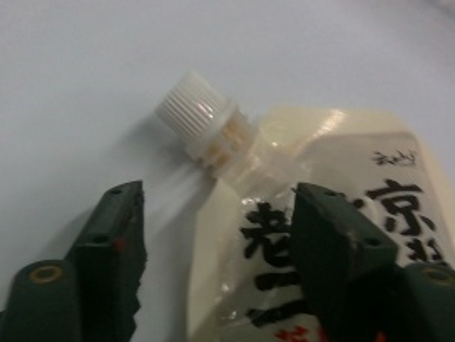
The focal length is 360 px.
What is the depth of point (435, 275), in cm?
6.4
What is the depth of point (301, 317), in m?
0.091
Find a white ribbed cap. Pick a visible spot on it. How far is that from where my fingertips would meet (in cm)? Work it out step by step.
Where the fingertips would meet: pixel (216, 225), depth: about 11.4 cm
White ribbed cap: pixel (196, 111), depth: about 10.9 cm
Ahead = object depth - fingertip depth = 10.9 - 11.4 = -0.5 cm
Right of the fingertips: about -0.6 cm
Down from the fingertips: about -3.4 cm
Straight-line distance = sqrt(ahead^2 + right^2 + down^2) = sqrt((-0.5)^2 + (-0.6)^2 + (-3.4)^2) = 3.5 cm
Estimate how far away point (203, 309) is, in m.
0.097
